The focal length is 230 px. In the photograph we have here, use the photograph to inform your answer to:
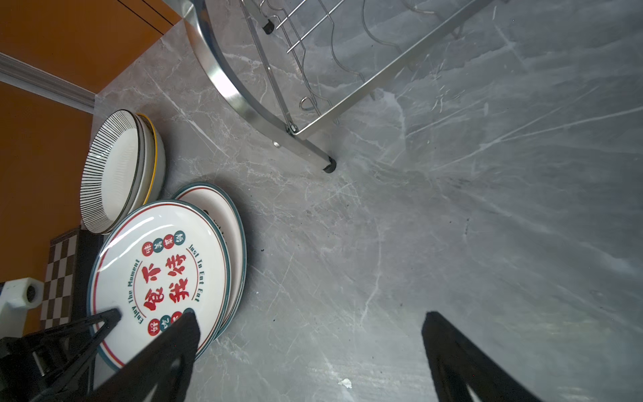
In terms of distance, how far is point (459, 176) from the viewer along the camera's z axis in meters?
0.195

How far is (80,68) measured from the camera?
1.857 feet

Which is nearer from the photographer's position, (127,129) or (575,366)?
(575,366)

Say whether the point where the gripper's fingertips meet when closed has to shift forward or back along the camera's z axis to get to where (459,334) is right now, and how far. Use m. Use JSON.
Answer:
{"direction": "back", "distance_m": 0.018}

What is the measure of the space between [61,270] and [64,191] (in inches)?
8.78

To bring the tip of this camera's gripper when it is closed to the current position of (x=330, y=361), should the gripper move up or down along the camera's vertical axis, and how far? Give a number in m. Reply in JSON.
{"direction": "down", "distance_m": 0.101}

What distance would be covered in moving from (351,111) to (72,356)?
40.8 cm

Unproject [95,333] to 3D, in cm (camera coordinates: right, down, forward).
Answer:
(-26.8, 15.7, 27.5)

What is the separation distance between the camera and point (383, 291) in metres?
0.209

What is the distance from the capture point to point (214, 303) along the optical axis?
27.1 cm

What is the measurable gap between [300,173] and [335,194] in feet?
0.170

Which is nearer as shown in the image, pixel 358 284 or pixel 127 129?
pixel 358 284

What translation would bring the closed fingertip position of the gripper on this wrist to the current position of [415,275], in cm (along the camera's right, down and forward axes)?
(8.9, 1.4, 10.5)

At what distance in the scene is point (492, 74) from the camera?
19.5cm

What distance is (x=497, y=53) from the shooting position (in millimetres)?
195

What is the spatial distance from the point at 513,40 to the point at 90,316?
1.730 ft

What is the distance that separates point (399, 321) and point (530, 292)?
97 millimetres

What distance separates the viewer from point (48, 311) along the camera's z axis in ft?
1.501

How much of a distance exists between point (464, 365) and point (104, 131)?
58.9 centimetres

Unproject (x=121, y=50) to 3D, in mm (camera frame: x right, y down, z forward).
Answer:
(-462, -325, 536)

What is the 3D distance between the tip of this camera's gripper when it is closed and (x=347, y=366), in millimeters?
159

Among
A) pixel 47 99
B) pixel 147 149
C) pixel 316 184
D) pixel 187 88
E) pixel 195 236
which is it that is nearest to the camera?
pixel 316 184

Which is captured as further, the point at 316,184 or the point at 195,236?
the point at 195,236

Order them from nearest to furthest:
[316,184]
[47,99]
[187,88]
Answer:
[316,184]
[187,88]
[47,99]

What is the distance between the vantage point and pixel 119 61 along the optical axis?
0.562m

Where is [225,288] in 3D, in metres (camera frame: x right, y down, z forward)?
(-0.100, 0.096, 0.252)

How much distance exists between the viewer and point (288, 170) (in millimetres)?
280
